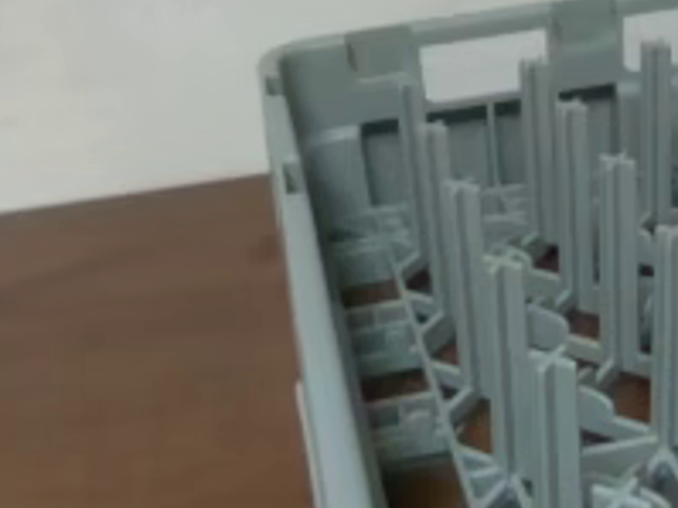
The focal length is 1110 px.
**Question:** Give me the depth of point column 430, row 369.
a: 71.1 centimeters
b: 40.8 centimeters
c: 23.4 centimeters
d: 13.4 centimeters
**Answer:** b: 40.8 centimeters

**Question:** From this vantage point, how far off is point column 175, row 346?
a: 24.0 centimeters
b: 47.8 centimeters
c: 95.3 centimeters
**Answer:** b: 47.8 centimeters

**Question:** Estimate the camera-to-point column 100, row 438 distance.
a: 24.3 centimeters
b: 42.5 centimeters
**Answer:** b: 42.5 centimeters

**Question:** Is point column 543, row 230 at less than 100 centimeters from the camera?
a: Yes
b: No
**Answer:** a: Yes

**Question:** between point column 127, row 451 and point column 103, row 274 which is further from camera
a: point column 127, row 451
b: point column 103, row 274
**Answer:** b: point column 103, row 274

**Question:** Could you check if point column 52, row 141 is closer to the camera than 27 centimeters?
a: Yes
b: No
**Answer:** b: No

